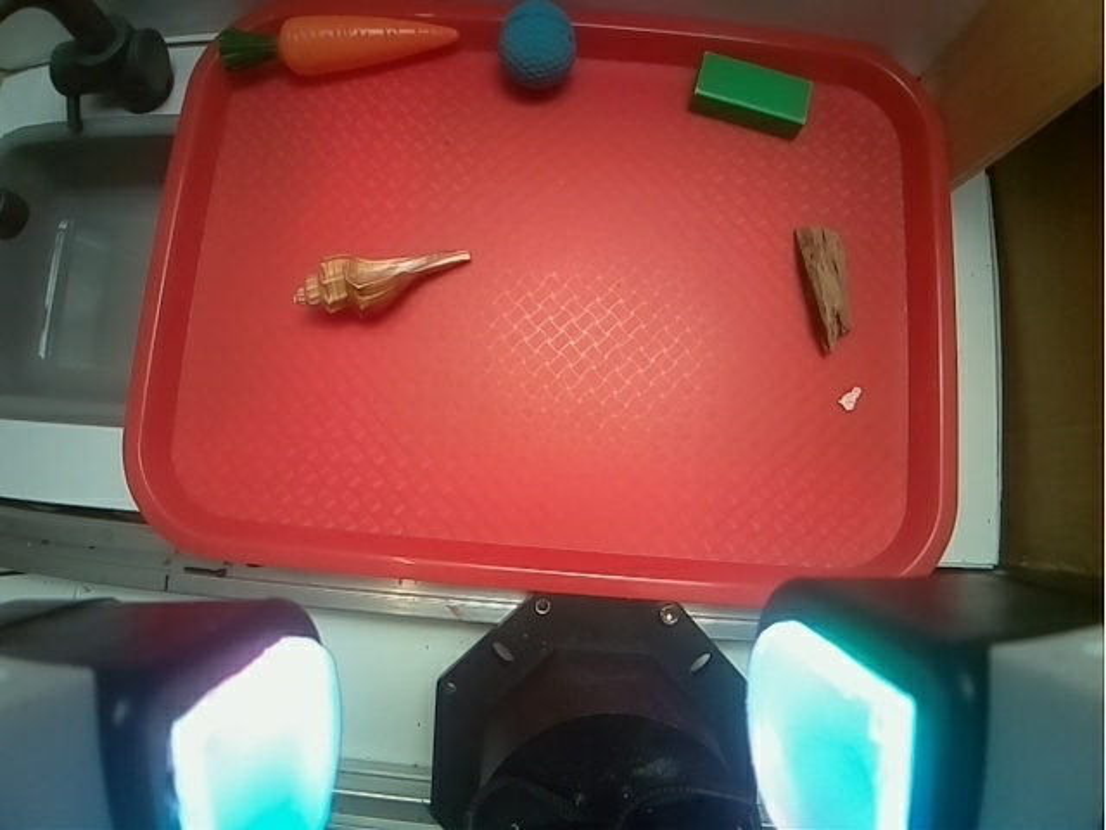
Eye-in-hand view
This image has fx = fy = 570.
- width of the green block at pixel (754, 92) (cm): 3
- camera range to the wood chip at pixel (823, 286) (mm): 276
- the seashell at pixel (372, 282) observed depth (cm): 28
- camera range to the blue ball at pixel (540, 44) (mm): 280
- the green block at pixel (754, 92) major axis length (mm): 61
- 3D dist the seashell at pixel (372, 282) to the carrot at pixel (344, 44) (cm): 14
